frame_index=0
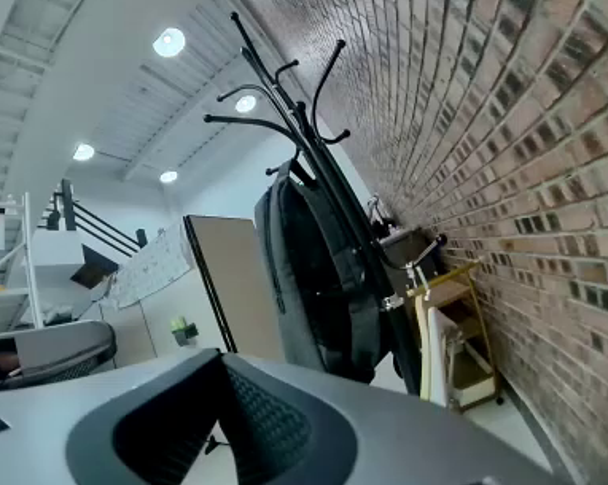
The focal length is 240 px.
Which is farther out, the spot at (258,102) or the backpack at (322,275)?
The spot at (258,102)
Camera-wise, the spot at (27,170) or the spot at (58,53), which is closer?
The spot at (58,53)
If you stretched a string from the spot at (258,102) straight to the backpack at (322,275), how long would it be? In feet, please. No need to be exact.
Approximately 17 feet
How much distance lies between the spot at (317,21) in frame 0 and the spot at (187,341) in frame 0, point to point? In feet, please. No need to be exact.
Approximately 7 feet
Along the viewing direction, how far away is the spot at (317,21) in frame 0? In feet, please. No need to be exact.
Approximately 4 feet
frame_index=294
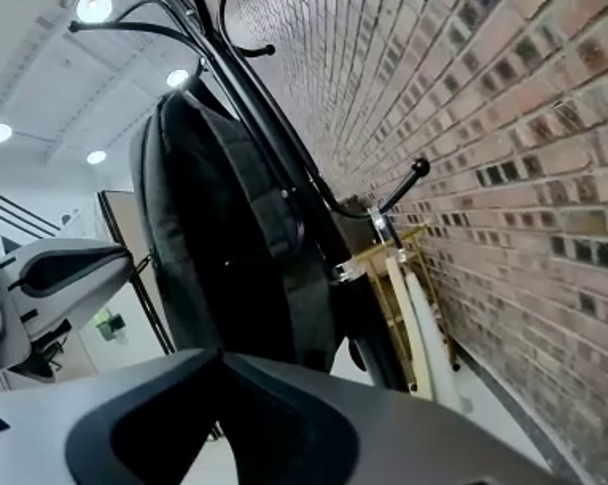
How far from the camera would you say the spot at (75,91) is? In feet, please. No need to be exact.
Approximately 8 feet
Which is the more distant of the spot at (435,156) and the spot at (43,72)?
The spot at (43,72)
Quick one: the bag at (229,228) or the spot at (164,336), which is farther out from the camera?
The spot at (164,336)
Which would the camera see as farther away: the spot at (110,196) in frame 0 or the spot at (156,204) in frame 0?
The spot at (156,204) in frame 0
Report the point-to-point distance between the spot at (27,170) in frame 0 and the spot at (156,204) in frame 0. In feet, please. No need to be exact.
Approximately 13 feet
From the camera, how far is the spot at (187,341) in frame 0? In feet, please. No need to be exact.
Approximately 5 feet
